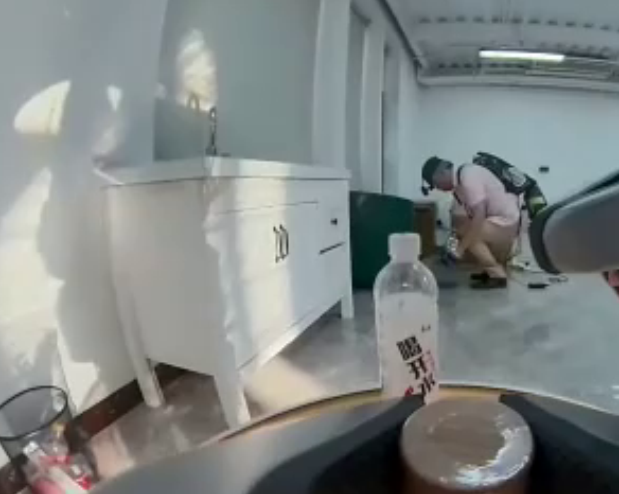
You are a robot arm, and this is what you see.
What's the distance to the point at [573, 327] from the camera position in m? Just the number.
1.31
please estimate depth for the point at [617, 90]
I need it in m. Just the number.
3.22
which one closer to camera, the point at [501, 308] or the point at [359, 155]?
point at [501, 308]
Is the point at [492, 104] set back farther from the camera than the point at [469, 353]?
yep
Compute the depth of the point at [359, 198] in camera coordinates. I need it in m. Just the number.
2.08
Not the pixel distance, the real one: how far is the point at [359, 155] from the point at [573, 327] in m? Just the number.
3.06
